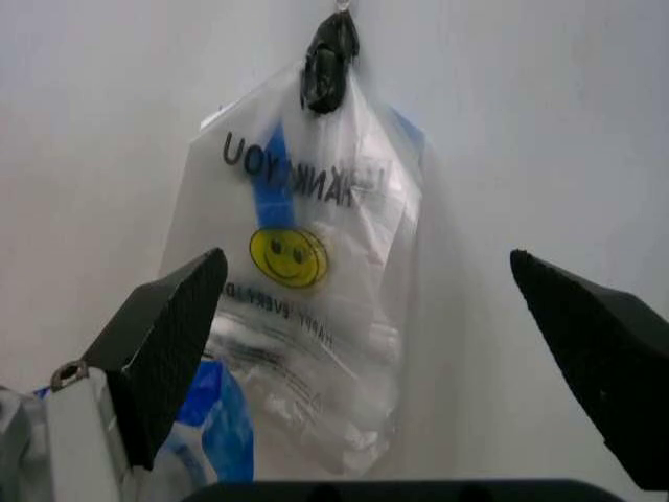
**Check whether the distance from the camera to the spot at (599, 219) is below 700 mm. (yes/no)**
Yes

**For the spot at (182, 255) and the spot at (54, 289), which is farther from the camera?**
The spot at (54, 289)

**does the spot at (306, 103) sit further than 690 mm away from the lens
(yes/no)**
No

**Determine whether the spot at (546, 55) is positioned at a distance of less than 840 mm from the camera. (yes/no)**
Yes

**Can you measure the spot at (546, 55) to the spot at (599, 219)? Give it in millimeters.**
168 mm

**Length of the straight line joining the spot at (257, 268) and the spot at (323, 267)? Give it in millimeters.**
101 mm

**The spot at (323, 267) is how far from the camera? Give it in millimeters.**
449 mm

